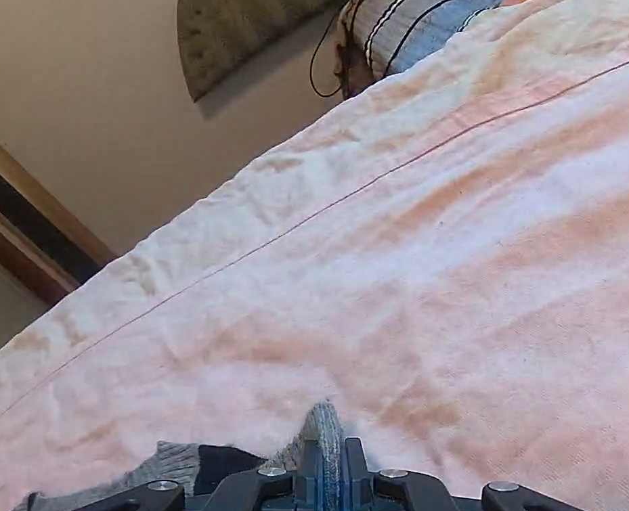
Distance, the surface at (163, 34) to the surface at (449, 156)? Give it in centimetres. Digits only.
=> 101
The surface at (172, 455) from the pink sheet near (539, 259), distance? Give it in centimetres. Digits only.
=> 18
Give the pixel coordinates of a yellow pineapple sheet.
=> Not in frame
